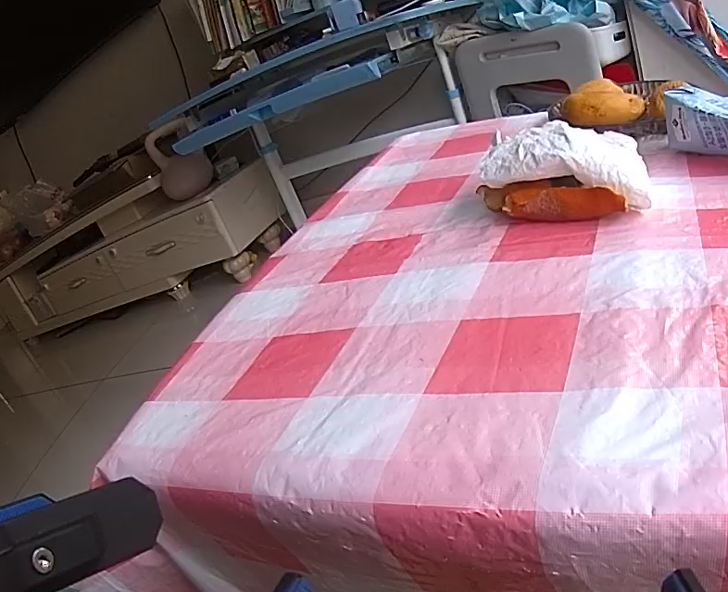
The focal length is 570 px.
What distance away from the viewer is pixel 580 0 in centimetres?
107.9

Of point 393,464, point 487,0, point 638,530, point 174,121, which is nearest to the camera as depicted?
point 638,530

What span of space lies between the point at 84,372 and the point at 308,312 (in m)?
1.757

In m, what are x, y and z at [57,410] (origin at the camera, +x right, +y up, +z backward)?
(-1.026, -0.303, -1.667)

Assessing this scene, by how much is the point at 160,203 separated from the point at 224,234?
30.8 cm

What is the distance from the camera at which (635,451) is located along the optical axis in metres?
0.153

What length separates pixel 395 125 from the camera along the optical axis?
5.402 feet

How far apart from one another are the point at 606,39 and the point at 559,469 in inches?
47.37

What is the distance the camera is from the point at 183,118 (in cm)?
141.9

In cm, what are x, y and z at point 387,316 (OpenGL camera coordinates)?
(1.2, -1.0, -28.9)

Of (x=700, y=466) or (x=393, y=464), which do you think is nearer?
(x=700, y=466)

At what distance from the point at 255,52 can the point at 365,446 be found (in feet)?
5.359

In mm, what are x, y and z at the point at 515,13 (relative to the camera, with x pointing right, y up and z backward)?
(297, 664, -1162)

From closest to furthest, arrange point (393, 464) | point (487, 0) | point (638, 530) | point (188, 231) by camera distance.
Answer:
point (638, 530) → point (393, 464) → point (487, 0) → point (188, 231)

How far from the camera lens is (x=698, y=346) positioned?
0.183m

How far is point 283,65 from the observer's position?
118.5 centimetres

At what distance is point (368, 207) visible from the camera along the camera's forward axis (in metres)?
0.456

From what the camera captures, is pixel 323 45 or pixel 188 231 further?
pixel 188 231

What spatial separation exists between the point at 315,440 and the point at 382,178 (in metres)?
0.339

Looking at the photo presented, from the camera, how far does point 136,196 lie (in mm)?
1743

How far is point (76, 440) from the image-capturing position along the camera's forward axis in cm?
140.7

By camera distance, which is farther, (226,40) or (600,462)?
(226,40)

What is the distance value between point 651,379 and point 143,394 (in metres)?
1.432
